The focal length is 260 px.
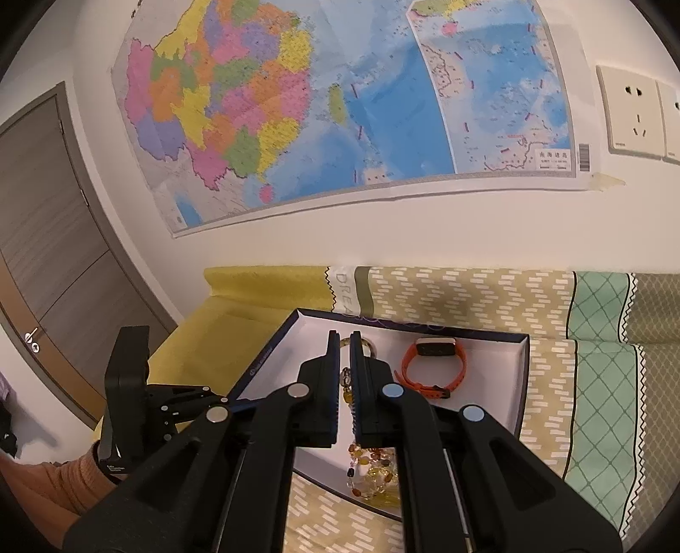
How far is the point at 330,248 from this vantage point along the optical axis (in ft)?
1.29

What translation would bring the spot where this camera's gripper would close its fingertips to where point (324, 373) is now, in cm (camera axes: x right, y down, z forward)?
(-0.8, 0.0, -3.9)

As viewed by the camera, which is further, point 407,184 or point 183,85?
point 183,85

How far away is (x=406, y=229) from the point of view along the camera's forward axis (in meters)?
0.31

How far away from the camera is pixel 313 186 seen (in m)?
0.33

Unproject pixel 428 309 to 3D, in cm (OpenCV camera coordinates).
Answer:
(11.2, 4.6, 32.8)

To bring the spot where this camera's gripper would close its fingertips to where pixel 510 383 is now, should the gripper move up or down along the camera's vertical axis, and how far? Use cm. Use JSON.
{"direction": "down", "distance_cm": 6.7}

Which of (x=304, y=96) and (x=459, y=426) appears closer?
(x=459, y=426)

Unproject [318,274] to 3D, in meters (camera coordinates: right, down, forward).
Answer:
(-0.038, 0.001, 0.409)

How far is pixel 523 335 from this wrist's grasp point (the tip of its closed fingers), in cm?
18.3

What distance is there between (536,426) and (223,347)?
0.45m

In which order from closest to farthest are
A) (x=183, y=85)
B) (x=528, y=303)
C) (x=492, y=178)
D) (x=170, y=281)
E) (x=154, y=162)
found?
1. (x=492, y=178)
2. (x=528, y=303)
3. (x=183, y=85)
4. (x=154, y=162)
5. (x=170, y=281)

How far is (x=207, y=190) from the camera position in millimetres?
455

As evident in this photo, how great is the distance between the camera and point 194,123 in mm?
352

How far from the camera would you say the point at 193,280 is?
2.707 feet

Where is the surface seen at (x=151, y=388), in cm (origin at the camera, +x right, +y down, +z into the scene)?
(-19.4, 11.6, 19.3)

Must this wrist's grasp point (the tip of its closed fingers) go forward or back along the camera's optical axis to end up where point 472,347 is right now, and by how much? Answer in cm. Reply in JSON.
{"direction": "forward", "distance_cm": 10.7}

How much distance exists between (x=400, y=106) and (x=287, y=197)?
21.2 centimetres

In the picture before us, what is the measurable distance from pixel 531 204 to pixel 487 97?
4.55 inches

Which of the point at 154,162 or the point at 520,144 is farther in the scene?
the point at 154,162

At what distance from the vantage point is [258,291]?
0.51m

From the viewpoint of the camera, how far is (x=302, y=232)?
40.3 centimetres

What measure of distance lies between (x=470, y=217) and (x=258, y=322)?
14.23 inches

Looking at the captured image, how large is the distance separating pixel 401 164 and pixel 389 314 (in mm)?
204

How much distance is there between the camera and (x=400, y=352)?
0.27m

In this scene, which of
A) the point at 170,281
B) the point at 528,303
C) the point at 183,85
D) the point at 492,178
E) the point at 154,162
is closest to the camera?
the point at 492,178

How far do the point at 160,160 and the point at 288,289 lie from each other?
461 mm
